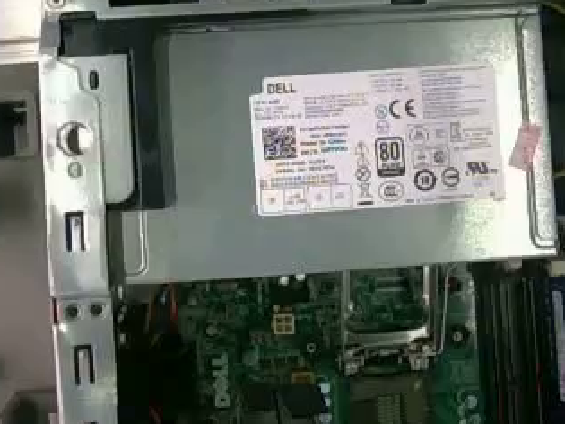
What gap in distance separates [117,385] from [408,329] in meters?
0.20

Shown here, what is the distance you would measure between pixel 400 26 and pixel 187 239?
0.09 m

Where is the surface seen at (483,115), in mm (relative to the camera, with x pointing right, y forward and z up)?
(62, 225, 30)

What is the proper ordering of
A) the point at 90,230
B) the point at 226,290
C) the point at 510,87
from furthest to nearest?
the point at 226,290
the point at 510,87
the point at 90,230

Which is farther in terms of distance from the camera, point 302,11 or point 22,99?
point 22,99

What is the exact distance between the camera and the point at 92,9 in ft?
0.66

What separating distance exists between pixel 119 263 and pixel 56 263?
0.062 ft

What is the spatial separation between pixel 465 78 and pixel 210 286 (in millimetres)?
184

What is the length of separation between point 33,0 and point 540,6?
0.26 m

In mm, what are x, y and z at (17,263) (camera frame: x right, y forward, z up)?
(-137, 362, -26)

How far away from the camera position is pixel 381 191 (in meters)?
0.22

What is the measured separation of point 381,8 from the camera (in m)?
0.21

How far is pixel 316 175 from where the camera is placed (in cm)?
22.1

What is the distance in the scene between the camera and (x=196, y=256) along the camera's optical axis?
0.718ft

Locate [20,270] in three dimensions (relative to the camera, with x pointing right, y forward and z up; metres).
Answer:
(-0.135, 0.362, -0.030)

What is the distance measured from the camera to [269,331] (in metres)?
0.36

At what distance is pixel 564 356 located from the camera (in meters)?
0.36

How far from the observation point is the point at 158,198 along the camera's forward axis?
207 mm

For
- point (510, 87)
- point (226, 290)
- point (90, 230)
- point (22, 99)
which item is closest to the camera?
point (90, 230)

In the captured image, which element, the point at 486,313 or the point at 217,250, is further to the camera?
the point at 486,313

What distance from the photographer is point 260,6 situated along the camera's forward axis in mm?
207

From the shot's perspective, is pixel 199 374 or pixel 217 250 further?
pixel 199 374

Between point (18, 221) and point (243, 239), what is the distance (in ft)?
0.62
